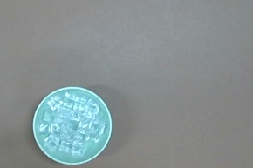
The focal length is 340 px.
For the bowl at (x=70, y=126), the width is 13.5 centimetres.
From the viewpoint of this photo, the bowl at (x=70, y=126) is 59.9 centimetres away.
